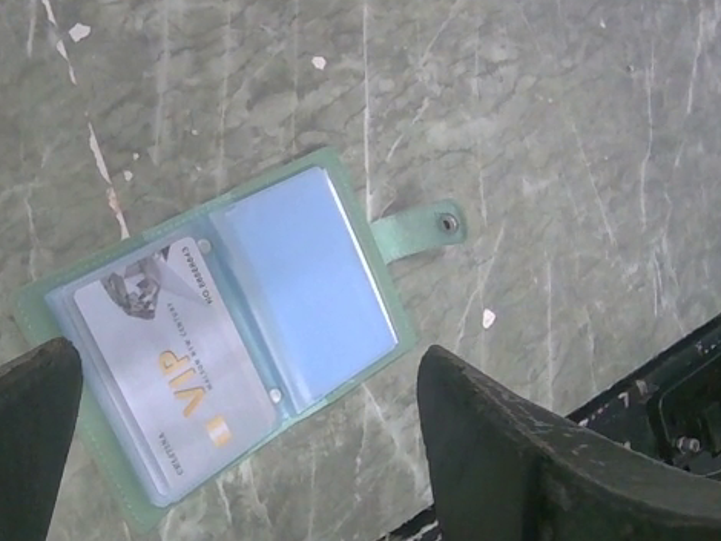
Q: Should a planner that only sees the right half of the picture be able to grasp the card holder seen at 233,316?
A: no
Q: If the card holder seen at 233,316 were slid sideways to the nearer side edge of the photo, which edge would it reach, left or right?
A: left
